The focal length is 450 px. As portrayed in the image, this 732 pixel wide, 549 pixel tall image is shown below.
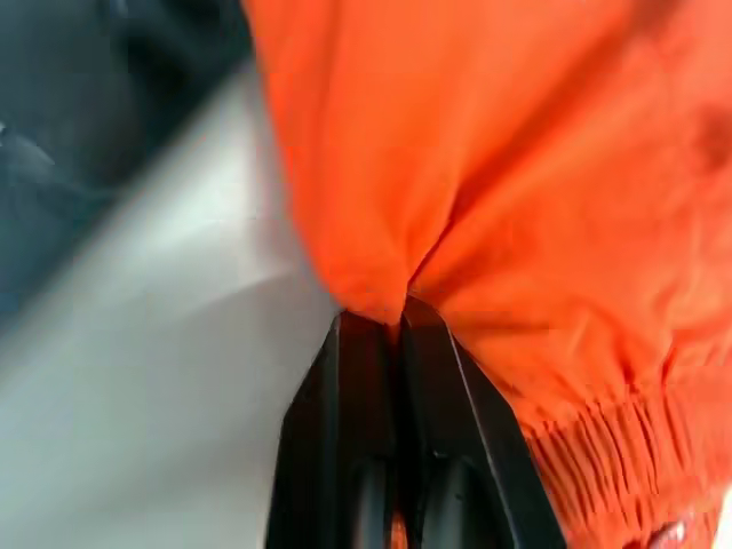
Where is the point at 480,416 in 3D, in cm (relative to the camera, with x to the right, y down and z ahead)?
(1.7, 2.0, 6.2)

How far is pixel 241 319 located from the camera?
0.304 feet

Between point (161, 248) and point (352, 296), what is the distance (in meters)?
0.04

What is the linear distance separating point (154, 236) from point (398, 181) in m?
0.05

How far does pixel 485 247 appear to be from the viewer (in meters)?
0.09

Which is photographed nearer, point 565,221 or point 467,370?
point 467,370

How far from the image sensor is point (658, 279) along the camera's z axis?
3.93 inches

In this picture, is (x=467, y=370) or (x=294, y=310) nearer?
(x=467, y=370)

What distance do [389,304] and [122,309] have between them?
51mm

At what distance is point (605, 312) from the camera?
0.10 metres

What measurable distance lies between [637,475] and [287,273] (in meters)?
0.08

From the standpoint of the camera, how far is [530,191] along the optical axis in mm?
92

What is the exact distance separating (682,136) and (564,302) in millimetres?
49

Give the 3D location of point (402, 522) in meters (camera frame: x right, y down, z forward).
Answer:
(0.006, 0.036, 0.065)

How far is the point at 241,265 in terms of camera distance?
9.1 cm

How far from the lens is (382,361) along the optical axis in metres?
0.07

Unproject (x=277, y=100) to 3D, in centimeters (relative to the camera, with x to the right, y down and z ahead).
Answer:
(-1.4, -3.1, 8.1)

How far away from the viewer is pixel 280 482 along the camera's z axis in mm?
57

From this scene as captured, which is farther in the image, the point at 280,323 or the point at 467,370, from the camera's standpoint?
the point at 280,323

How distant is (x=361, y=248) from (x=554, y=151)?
46 mm

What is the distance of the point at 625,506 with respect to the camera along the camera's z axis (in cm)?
9.3
